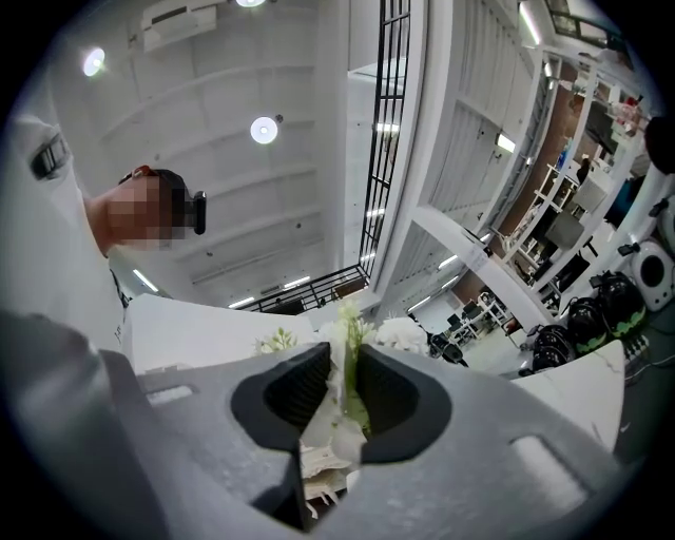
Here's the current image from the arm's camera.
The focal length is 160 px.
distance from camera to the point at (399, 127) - 1.9 m
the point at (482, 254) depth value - 1.3 m
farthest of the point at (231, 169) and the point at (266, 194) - the point at (266, 194)
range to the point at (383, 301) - 4.1 m
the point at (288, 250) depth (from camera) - 6.4 m
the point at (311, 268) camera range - 7.6 m
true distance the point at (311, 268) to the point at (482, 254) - 6.9 m
